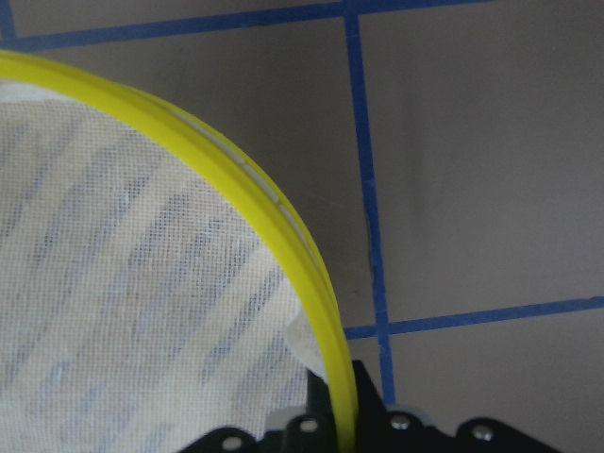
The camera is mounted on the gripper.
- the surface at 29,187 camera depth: 14.1 centimeters.
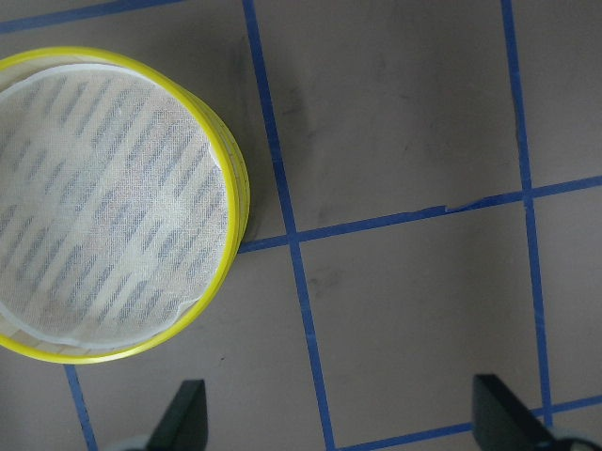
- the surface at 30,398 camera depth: 43.6 centimeters.
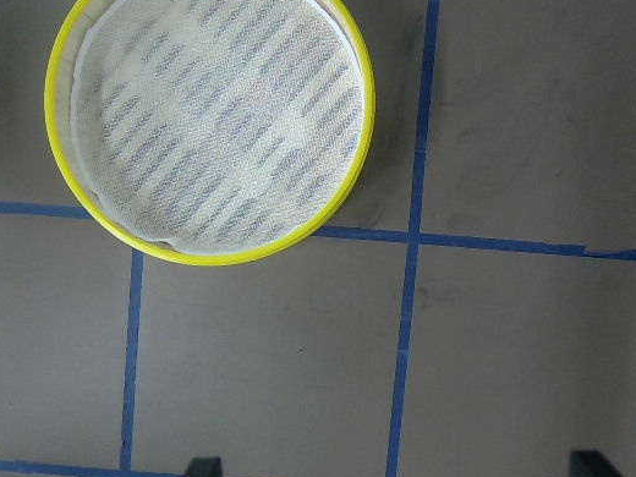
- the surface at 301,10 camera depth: 40.6 centimeters.
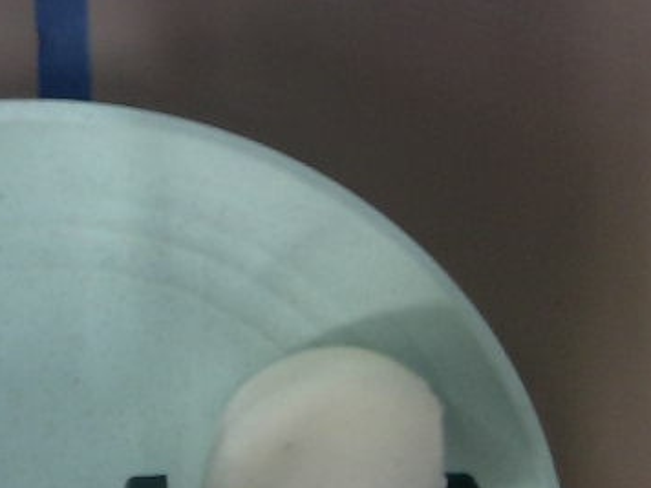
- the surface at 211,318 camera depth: 16.5 centimeters.
